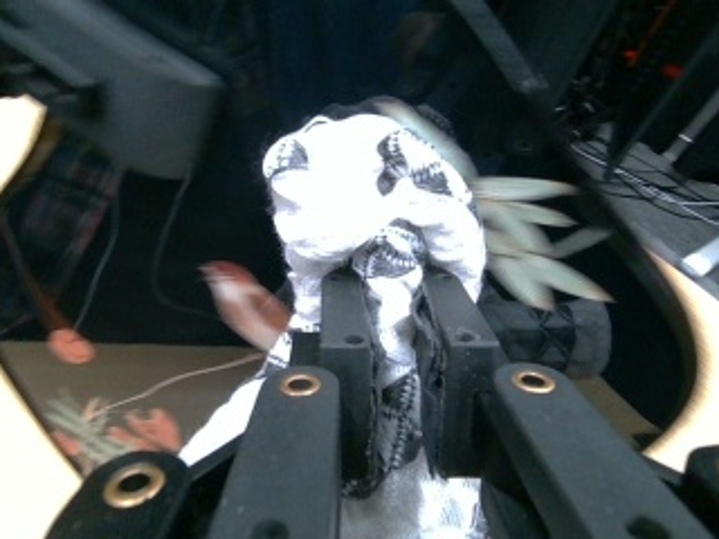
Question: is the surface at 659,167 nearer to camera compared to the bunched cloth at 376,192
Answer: no

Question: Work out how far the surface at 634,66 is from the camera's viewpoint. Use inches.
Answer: 67.9

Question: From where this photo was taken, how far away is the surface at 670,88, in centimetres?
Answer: 133.9

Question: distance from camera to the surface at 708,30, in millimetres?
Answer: 1233

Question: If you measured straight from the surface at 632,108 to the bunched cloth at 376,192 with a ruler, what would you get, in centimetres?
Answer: 184.4

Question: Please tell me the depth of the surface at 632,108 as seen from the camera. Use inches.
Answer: 63.8

